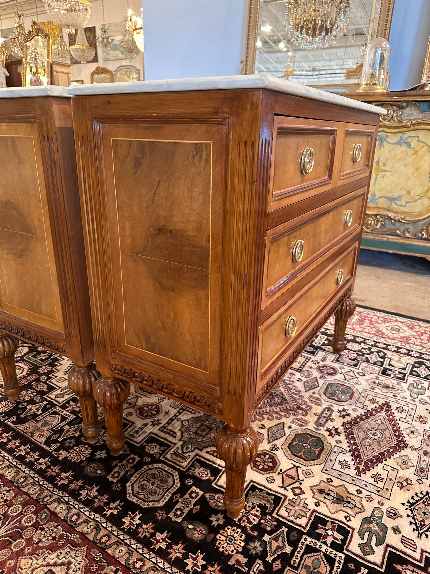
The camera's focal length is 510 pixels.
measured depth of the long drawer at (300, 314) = 1.5m
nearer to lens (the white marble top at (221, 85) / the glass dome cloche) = the white marble top
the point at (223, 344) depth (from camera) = 1.2m
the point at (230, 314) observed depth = 1.1m
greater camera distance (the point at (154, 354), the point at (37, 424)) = the point at (37, 424)
